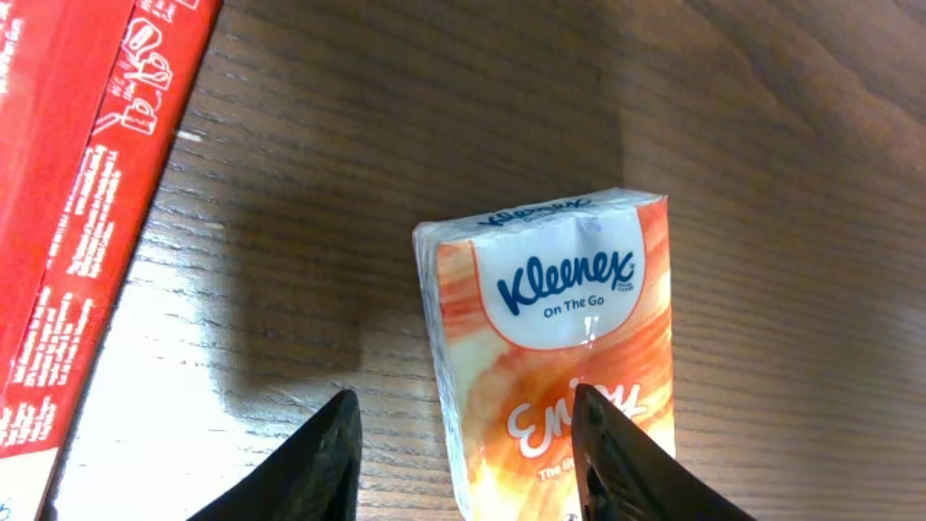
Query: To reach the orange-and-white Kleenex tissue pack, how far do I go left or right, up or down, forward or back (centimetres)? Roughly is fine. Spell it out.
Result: right by two centimetres, up by three centimetres, forward by one centimetre
